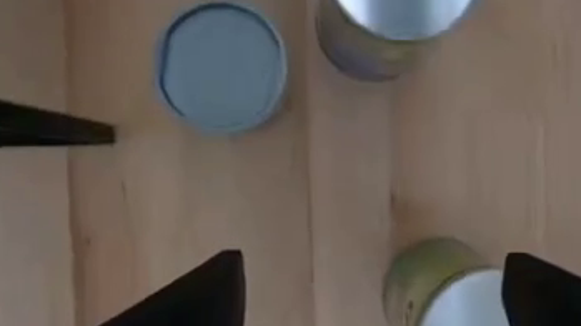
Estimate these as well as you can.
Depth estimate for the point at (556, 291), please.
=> 3.3 inches
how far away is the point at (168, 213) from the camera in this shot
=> 12.4 inches
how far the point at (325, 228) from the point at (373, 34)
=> 5.1 inches
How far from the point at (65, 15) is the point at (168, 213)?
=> 5.0 inches
